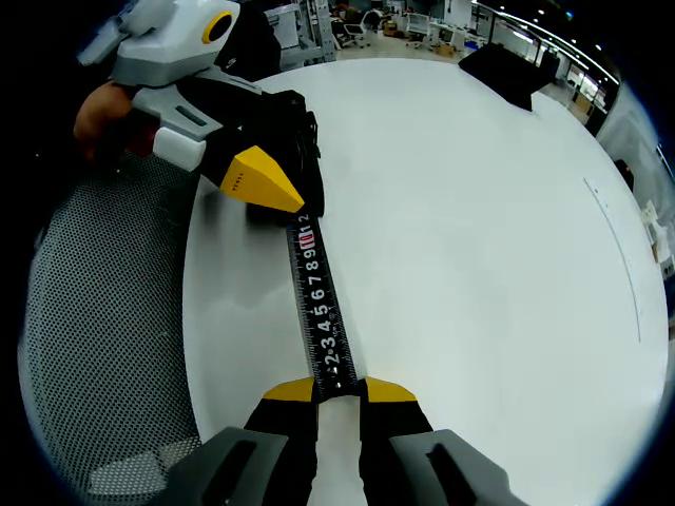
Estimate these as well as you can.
Prompt: Of the blade at (319, 317) and pixel (207, 277), which sits deeper in the scene? Answer in JSON.
Response: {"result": "pixel (207, 277)"}

Prompt: Of pixel (325, 363) and pixel (230, 213), which sits deeper in the scene? Answer in JSON.
Response: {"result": "pixel (230, 213)"}

Prompt: Of pixel (497, 265) and pixel (370, 147), which sits deeper in the scene? Answer in JSON.
Response: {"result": "pixel (370, 147)"}

Prompt: Could you work out the distance between the blade at (319, 317) and pixel (497, 265)? Give it in mm. Answer in JSON.
Response: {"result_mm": 139}

Prompt: For the log: distance between pixel (325, 363) and pixel (370, 147)? Give it in mm. Answer in JSON.
Response: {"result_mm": 195}

Prompt: Pixel (230, 213) and pixel (207, 277): distance? Give it in mm. Answer in JSON.
Response: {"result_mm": 63}

Prompt: What's the spatial distance between pixel (437, 414) and pixel (291, 181)? Give it in mm. Answer in JSON.
Response: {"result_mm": 181}

